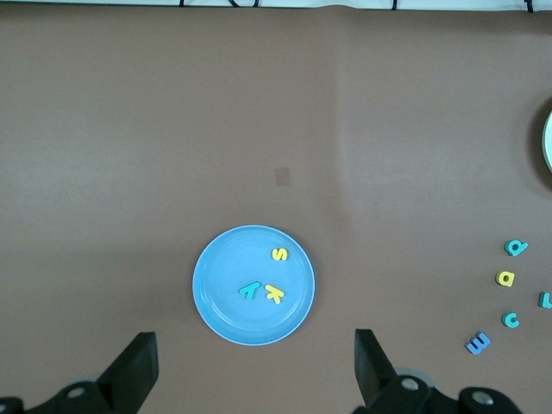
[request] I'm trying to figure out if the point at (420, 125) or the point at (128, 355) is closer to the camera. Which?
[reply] point at (128, 355)
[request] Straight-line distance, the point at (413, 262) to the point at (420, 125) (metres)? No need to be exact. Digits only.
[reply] 0.23
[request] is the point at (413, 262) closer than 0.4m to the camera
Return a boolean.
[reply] False
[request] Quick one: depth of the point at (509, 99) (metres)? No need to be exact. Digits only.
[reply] 0.57
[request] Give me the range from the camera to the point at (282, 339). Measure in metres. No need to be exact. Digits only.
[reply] 0.57
